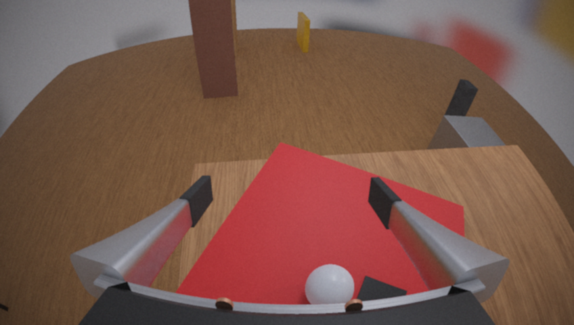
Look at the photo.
Q: Guess how far the ball at (329,286) is from the lens. Give it in m.
A: approximately 0.227 m
Q: Which is closest to the camera between the spot at pixel (282,168) and the spot at pixel (141,93)?
A: the spot at pixel (282,168)
Q: What's the camera depth reading for the spot at pixel (462,183) in m?
A: approximately 0.399 m
Q: Which is at a greater distance from the camera, the spot at pixel (122,187) or the spot at pixel (221,256)?
A: the spot at pixel (122,187)
Q: how far the spot at pixel (221,256) from the ball at (329,286)
Give it in m.
A: approximately 0.152 m
Q: Would you say the spot at pixel (128,133) lies more than 3 m from where the camera is?
A: nope
Q: the depth at the spot at pixel (521,178) in m?
A: approximately 0.409 m
